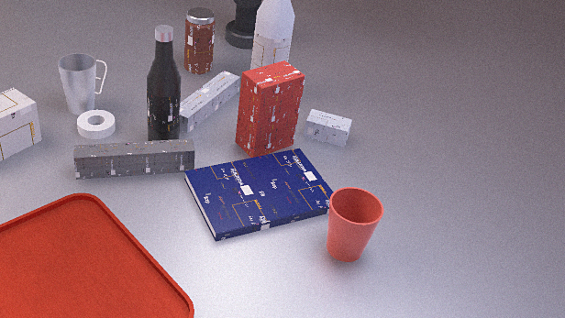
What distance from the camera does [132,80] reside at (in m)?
1.210

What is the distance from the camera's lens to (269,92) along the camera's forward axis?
972 millimetres

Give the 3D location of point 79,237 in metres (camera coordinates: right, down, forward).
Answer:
(-0.308, 0.120, 0.847)

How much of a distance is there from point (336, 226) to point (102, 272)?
1.132 feet

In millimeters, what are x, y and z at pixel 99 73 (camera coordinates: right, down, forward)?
(-401, -187, 1213)

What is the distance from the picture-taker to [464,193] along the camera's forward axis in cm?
105.9

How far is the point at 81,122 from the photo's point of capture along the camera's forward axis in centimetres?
104.0

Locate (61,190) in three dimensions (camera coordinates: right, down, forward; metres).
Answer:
(-0.367, 0.052, 0.923)

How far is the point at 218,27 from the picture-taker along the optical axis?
4.767 ft

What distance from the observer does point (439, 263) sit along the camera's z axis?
0.916 meters

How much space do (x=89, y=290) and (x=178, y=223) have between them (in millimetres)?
181

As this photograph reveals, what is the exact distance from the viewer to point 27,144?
38.89 inches

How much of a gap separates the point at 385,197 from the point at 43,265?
575 mm

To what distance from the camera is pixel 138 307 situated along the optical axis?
76.9 cm

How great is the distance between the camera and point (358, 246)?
0.862 meters

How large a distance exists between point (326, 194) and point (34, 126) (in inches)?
20.91
